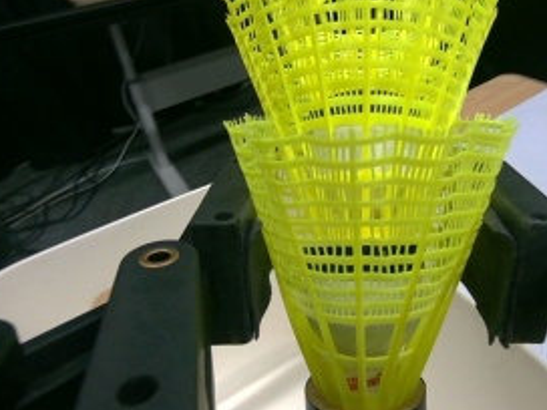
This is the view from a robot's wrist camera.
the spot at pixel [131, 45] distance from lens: 1.61 metres
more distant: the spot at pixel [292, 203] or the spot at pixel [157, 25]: The spot at pixel [157, 25]
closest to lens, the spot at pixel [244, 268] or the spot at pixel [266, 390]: The spot at pixel [244, 268]
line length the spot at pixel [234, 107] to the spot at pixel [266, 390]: 1.96 metres
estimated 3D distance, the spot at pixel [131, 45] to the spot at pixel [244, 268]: 1.70 metres
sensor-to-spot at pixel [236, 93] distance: 2.26 metres
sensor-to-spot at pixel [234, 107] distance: 2.15 metres
